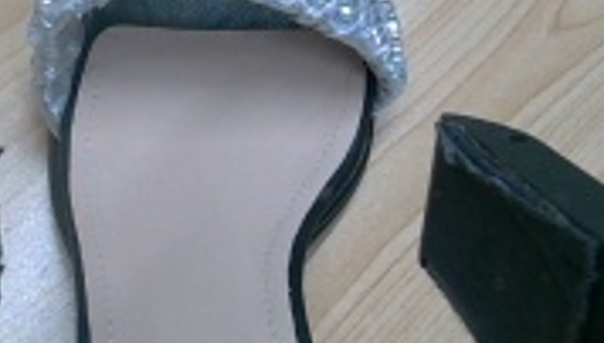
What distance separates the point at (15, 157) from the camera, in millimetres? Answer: 188
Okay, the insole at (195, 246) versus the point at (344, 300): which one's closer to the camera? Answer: insole at (195, 246)
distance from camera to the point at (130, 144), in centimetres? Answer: 17.9
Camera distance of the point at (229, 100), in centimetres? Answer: 19.4
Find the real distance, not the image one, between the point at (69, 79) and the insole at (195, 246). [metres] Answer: 0.056
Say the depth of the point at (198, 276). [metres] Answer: 0.158
